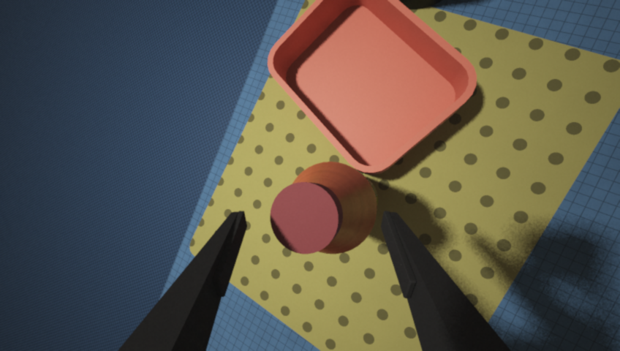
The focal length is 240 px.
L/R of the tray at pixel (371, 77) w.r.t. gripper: right
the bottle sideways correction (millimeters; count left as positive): -3
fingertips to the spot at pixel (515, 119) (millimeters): 255
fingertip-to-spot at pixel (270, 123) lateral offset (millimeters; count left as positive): +55
